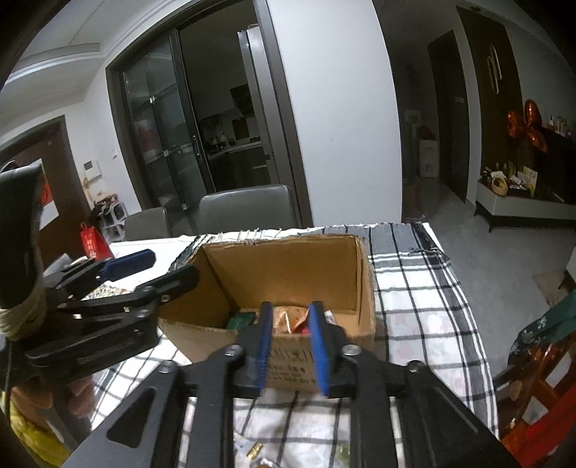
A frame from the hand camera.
> Let me know the depth of the cloth @ (414,288).
14.1 inches
> If I'm looking through this camera, how far away is pixel (443,191)?
92.0 inches
> distance from camera to pixel (264,408)?
9.4 inches
> Tell me the distance from the viewpoint to pixel (190,221).
73.6 inches
